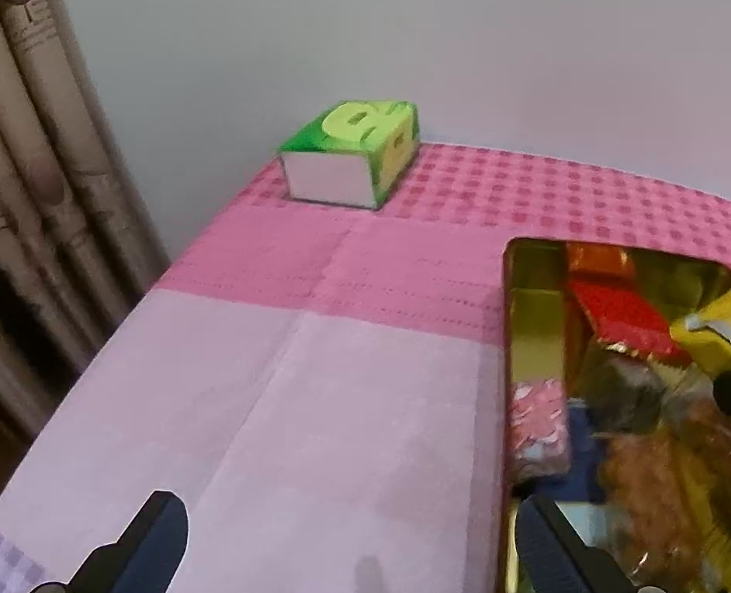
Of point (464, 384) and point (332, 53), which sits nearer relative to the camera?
point (464, 384)

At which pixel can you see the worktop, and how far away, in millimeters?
[270, 432], 263 millimeters

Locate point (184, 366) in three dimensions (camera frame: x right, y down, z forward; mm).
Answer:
(-125, 46, 310)

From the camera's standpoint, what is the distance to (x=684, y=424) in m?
0.185

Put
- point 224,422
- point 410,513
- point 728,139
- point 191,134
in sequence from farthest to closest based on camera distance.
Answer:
point 191,134, point 728,139, point 224,422, point 410,513

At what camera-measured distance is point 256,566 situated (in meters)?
0.202

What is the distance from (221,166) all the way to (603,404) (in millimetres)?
609

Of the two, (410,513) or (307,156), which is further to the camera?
(307,156)

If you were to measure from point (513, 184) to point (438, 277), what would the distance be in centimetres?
16.6

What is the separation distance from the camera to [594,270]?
0.989 feet

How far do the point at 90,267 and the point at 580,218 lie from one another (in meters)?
0.725

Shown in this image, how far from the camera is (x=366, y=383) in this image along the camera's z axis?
0.284 meters

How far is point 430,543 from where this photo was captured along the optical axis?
0.672ft

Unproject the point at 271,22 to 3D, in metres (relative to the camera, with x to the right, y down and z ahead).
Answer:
(-0.106, -0.329, 0.493)

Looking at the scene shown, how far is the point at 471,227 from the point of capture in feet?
1.293

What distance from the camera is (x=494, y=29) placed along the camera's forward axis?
1.382 feet

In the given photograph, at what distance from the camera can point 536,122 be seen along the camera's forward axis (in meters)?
0.471

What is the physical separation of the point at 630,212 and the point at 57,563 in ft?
1.736
